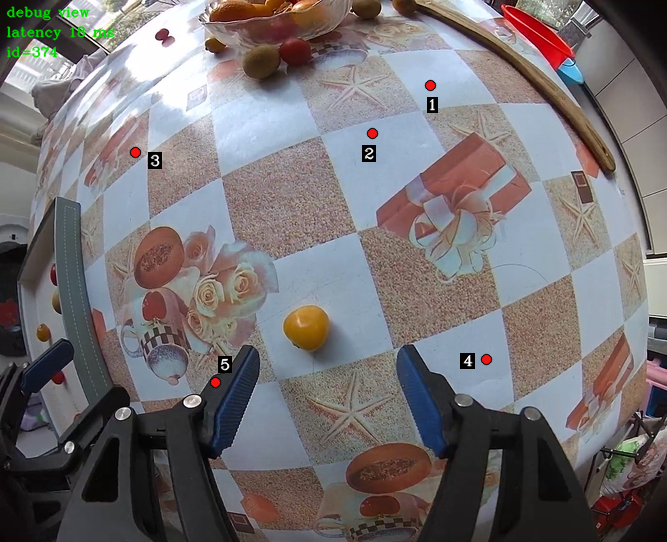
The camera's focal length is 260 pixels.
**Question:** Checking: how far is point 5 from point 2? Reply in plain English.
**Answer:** ~15.0cm

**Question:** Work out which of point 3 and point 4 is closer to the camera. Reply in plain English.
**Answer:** The nearer one is point 4.

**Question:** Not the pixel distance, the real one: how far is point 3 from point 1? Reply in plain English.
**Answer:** Straight line: 24.2cm.

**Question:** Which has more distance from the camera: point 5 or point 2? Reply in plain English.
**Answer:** Point 2 lies farther out.

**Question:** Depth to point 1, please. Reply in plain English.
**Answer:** The camera is 12.5cm from point 1.

